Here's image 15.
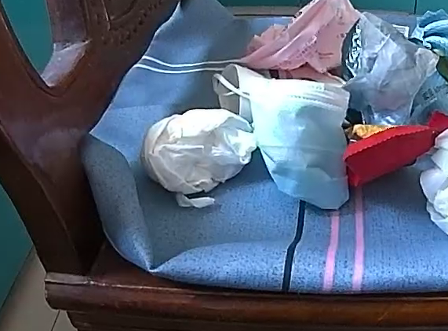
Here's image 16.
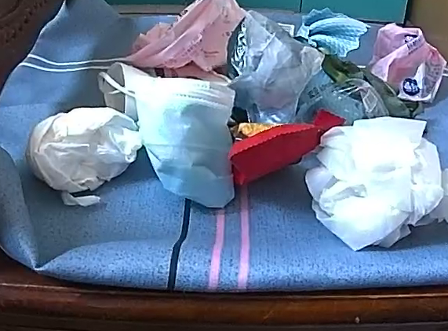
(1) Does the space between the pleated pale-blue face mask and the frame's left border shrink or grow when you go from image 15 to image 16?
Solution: Shrink.
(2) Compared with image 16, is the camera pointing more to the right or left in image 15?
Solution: Left.
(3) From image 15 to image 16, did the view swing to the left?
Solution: No.
